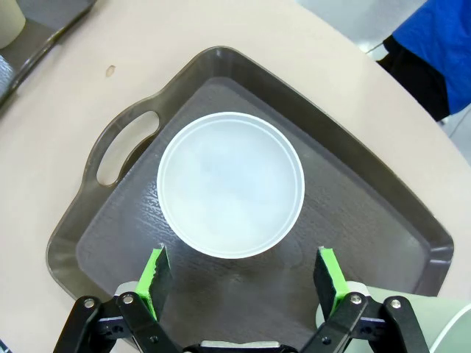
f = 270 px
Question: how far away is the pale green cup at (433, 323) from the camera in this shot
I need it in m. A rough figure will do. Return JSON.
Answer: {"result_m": 0.10}

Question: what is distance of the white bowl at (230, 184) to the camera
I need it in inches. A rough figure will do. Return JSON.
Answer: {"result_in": 10}

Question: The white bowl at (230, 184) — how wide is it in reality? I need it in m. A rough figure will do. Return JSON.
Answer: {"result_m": 0.11}

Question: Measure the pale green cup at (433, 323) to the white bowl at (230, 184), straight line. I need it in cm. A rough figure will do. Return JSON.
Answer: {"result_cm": 20}

